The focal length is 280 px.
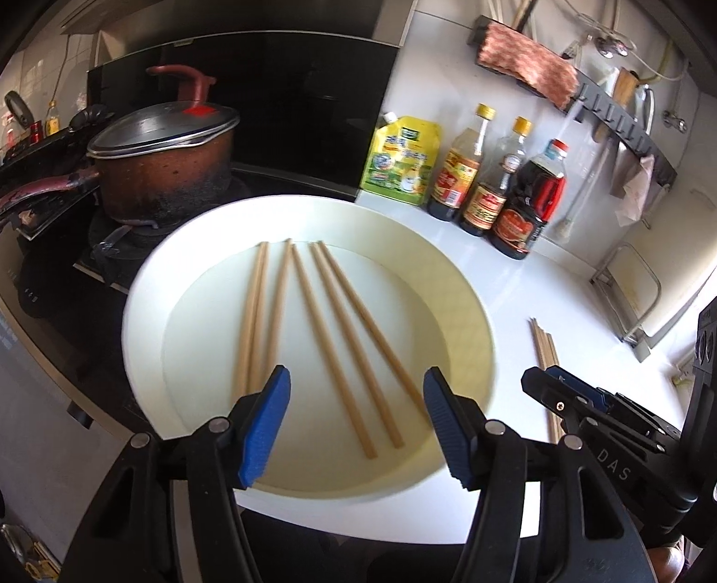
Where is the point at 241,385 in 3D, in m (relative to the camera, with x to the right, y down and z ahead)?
(-0.085, 0.068, 0.185)

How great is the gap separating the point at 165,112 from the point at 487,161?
51.9 cm

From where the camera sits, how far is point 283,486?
145mm

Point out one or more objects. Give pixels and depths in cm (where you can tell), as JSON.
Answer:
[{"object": "white round basin", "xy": [142, 313], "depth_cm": 16.1}, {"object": "wire rack", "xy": [659, 286]}, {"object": "lidded brown pot", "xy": [164, 171], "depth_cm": 20.8}]

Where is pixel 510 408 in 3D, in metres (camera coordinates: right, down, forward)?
(0.168, 0.127, 0.258)

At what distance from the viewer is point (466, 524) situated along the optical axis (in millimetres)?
162

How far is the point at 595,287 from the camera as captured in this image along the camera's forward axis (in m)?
0.570

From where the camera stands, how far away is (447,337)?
0.272 m

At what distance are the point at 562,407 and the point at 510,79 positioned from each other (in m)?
0.567

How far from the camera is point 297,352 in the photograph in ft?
0.733

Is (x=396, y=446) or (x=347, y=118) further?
(x=347, y=118)

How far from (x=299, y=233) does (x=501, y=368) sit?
28.7cm

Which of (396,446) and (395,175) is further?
(395,175)

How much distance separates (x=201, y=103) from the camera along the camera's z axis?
9.73 inches

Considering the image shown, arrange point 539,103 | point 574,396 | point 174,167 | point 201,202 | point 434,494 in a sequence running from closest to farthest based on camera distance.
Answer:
point 574,396, point 434,494, point 174,167, point 201,202, point 539,103

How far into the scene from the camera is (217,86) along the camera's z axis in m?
0.396

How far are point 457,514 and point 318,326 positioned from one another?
20.6cm

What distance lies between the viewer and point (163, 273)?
0.197 metres
